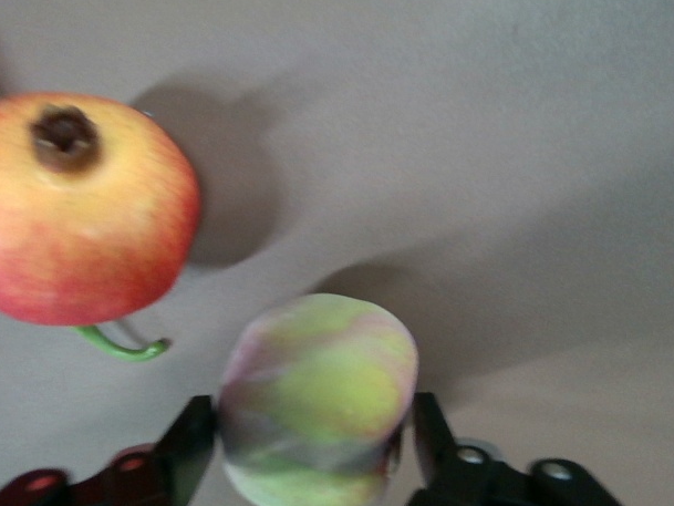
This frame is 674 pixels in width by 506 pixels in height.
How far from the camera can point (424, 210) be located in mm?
164

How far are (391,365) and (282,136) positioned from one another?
0.308 ft

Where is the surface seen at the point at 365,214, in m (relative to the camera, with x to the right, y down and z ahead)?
(0.011, -0.015, 0.168)

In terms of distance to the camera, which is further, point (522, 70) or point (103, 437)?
point (103, 437)

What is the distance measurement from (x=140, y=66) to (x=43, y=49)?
4.2 centimetres

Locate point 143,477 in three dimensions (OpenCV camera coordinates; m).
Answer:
(-0.047, 0.055, 0.104)

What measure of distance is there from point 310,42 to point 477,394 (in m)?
0.16

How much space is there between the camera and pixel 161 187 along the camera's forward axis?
0.436ft

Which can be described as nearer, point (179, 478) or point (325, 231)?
point (179, 478)

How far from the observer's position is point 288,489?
124mm

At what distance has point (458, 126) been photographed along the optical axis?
0.15 metres

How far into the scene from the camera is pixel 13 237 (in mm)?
115

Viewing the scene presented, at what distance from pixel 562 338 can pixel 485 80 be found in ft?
0.34

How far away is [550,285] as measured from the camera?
0.537ft

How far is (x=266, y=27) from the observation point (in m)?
0.16

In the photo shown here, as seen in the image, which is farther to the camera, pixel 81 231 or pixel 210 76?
pixel 210 76

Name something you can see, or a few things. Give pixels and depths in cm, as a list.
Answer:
- red fruit (87, 207): 12.0 cm
- peach (320, 411): 12.4 cm

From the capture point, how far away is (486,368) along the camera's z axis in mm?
177
